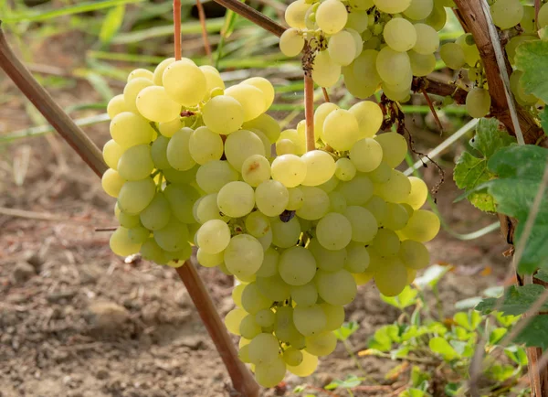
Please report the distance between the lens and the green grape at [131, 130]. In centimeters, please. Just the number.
55
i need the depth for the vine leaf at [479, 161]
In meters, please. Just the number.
0.55
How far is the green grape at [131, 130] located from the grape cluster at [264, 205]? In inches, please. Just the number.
4
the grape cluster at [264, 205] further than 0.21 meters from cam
Yes
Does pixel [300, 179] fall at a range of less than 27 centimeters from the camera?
No
